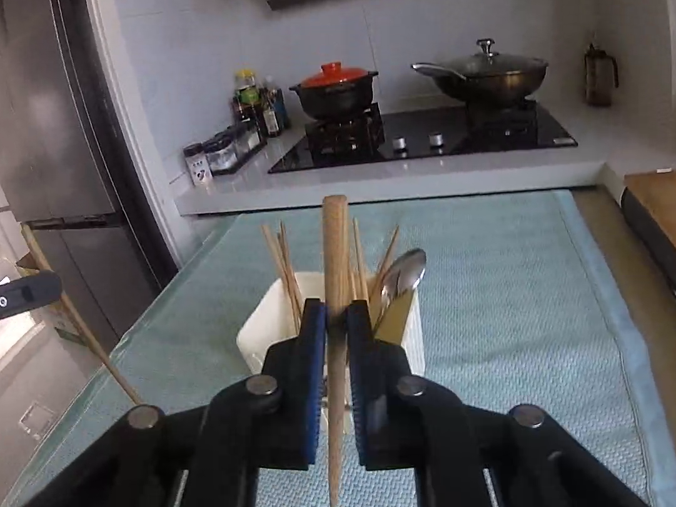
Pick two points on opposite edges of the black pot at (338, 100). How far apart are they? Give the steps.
Actual size ≈ 20.1 cm
Edges: (301, 105), (372, 92)
Apparent size = √((372 − 301)² + (105 − 92)²) = 72 px
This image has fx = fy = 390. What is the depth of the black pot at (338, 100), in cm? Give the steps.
Depth = focal length × actual size ÷ apparent size = 390 × 20.1 ÷ 72 = 108.9 cm
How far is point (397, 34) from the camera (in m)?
1.179
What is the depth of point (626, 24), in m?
0.732
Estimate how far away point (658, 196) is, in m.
0.453
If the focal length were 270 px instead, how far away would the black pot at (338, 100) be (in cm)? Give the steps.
Depth = focal length × actual size ÷ apparent size = 270 × 20.1 ÷ 72 = 75.4 cm
